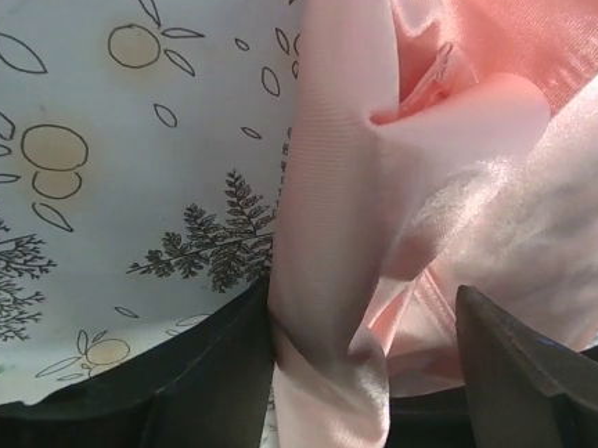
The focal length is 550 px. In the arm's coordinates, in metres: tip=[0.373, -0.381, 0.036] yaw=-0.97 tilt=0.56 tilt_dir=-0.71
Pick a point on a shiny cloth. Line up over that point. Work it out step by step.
Shiny cloth: pixel (594, 53)
Where the gripper would land: (364, 297)
Offset right in the image ≈ 0.066 m
Offset up in the image ≈ 0.055 m
Image right, in the arm's axes = (cos(yaw), sin(yaw)) = (cos(-0.97), sin(-0.97)) = (0.565, -0.825)
Image up, in the arm's axes = (-sin(yaw), cos(yaw)) = (0.825, 0.565)
Move = offset right × image right + offset up × image up = 0.066 × (0.565, -0.825) + 0.055 × (0.825, 0.565) = (0.083, -0.023) m
New position = tip + move = (0.373, -0.381) + (0.083, -0.023) = (0.456, -0.404) m
Length of the move = √(0.083² + (-0.023)²) = 0.086 m
Lined up before moving (within 0.02 m)? 0.086 ≥ 0.02, so no
